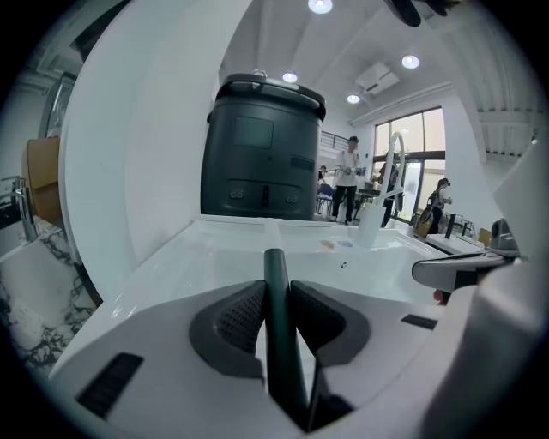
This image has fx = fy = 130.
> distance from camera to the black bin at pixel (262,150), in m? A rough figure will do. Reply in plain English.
Looking through the camera, the black bin at pixel (262,150) is about 0.47 metres away.
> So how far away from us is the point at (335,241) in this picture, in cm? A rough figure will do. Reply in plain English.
The point at (335,241) lies at roughly 31 centimetres from the camera.
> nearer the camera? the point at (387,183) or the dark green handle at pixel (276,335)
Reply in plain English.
Of the point at (387,183) and the dark green handle at pixel (276,335), the camera is closer to the dark green handle at pixel (276,335).
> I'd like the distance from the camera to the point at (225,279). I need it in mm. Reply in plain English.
Relative to the camera, the point at (225,279) sits at a depth of 218 millimetres.
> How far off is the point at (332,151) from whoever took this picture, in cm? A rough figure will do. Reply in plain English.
The z-distance from the camera to the point at (332,151) is 536 centimetres.
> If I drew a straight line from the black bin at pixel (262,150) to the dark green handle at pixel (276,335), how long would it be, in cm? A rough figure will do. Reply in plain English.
Straight-line distance, the black bin at pixel (262,150) to the dark green handle at pixel (276,335): 53 centimetres.
